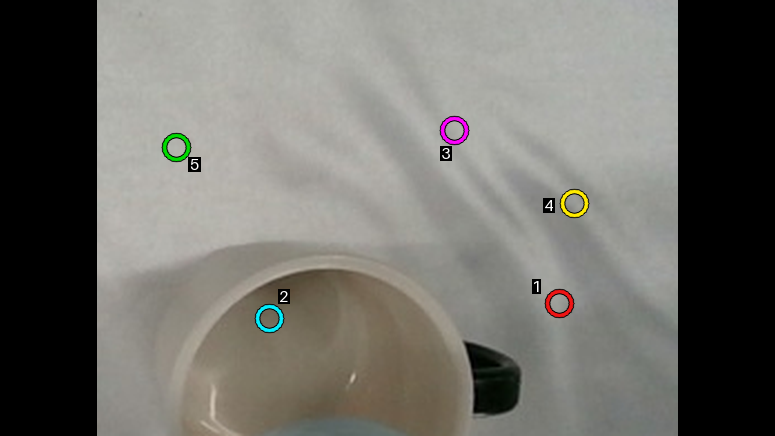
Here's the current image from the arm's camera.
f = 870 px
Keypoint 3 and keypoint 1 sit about 0.087m from each other.
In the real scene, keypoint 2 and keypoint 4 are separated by 0.137m, point to point.
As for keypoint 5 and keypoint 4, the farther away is keypoint 4.
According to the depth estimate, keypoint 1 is 0.378m from the camera.
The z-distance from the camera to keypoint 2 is 0.331m.
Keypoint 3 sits 0.357m from the camera.
